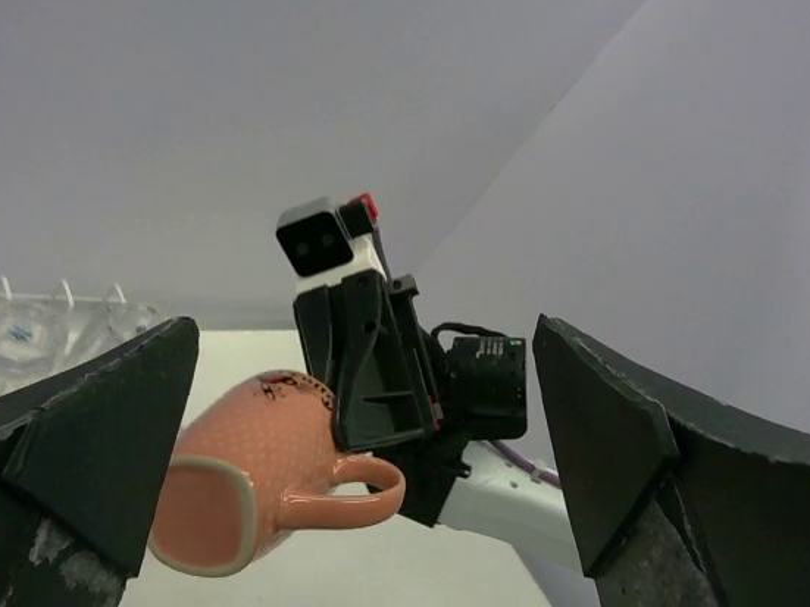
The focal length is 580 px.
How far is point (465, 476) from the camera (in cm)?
40.8
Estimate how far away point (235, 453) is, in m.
0.214
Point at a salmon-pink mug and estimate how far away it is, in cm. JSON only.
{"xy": [256, 468], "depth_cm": 21.3}
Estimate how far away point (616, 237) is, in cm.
91.2
